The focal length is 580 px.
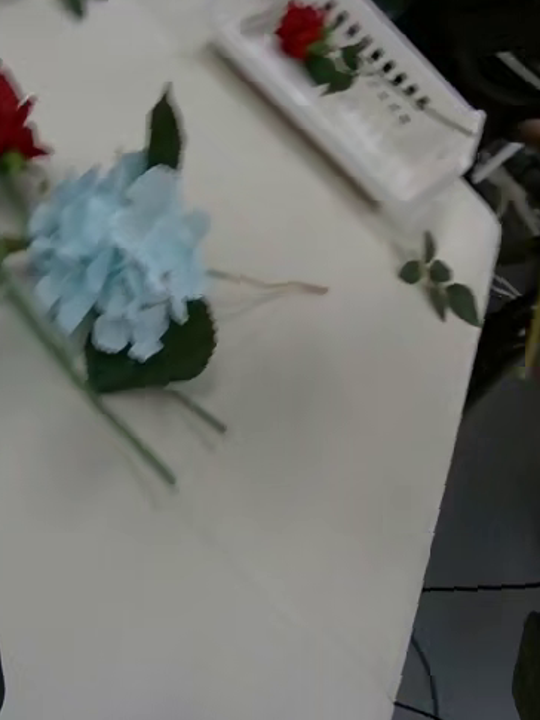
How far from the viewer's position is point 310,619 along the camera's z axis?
39.1cm

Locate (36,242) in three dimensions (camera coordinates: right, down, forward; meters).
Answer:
(-0.148, -0.075, 0.365)

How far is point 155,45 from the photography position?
0.637m

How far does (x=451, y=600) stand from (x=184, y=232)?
1.593 metres

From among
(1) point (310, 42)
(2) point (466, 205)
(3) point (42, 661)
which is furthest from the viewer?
(2) point (466, 205)

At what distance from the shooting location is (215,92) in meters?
0.666

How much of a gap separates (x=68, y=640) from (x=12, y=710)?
0.038m

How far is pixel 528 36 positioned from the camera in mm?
236

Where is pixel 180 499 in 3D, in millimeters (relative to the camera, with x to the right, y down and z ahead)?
(-58, 90, 376)

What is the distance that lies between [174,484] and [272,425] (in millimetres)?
106

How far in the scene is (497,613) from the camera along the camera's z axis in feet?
5.644

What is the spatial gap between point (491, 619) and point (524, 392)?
113.9 cm

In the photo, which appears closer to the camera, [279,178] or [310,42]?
[279,178]

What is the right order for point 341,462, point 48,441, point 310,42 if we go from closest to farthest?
point 48,441 < point 341,462 < point 310,42

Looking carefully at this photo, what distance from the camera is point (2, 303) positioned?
0.367 metres

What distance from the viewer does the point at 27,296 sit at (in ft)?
1.247

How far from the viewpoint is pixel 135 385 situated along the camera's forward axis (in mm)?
382

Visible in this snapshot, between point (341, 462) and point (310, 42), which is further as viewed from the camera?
point (310, 42)

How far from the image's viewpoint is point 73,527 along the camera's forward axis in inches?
12.84

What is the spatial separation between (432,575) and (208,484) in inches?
56.45

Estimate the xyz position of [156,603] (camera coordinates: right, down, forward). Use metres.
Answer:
(-0.065, 0.139, 0.333)

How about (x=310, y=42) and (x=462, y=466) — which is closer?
(x=310, y=42)

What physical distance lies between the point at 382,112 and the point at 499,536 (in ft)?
4.917
